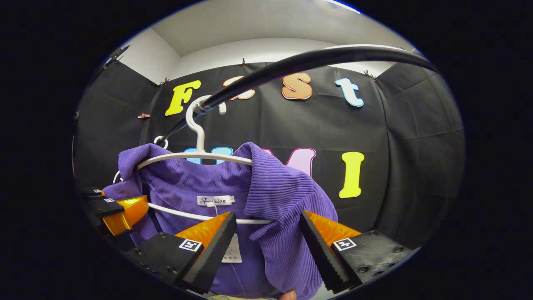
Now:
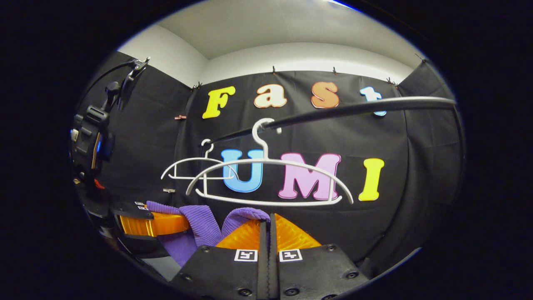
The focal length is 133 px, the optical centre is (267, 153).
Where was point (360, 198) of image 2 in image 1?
[341, 195]
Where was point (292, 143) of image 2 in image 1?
[260, 138]
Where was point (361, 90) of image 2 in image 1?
[337, 81]
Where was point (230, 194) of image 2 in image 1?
hidden
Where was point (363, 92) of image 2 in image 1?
[339, 83]
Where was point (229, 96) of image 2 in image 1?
[193, 90]
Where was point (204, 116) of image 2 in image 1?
[167, 113]
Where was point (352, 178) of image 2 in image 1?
[330, 173]
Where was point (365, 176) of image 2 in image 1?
[344, 171]
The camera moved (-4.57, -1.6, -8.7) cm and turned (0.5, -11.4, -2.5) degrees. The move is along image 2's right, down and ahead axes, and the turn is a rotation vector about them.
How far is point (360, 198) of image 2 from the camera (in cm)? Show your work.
Same point in image 1: (341, 195)
Lens distortion: too large to triangulate
Estimated depth ≈ 64.1 cm
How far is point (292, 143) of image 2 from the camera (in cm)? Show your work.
Same point in image 1: (260, 138)
Lens distortion: small
Corrected for the turn = (260, 138) rotated by (-0.5, 11.4, 2.5) degrees = (287, 139)
Disparity in x = 287 − 292 = -5 px, too small to triangulate
Estimated depth ≈ 78.0 cm
